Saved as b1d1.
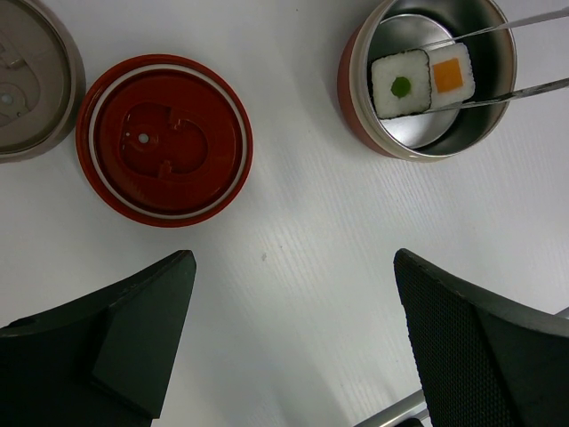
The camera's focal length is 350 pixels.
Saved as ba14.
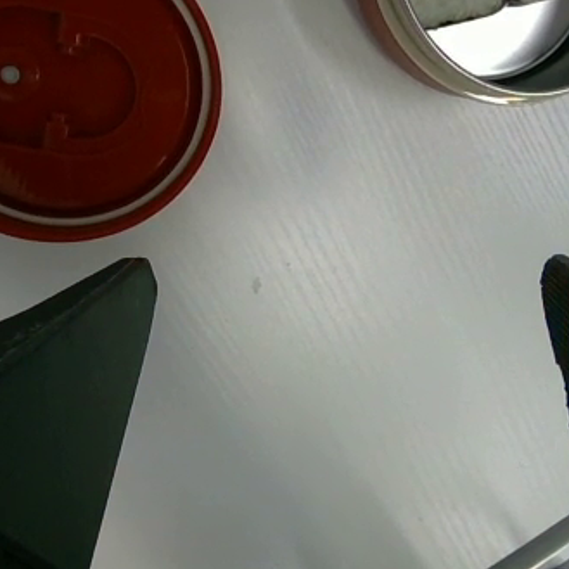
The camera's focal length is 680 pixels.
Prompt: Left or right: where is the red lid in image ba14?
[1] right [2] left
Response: 2

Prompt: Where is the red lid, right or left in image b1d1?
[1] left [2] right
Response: 1

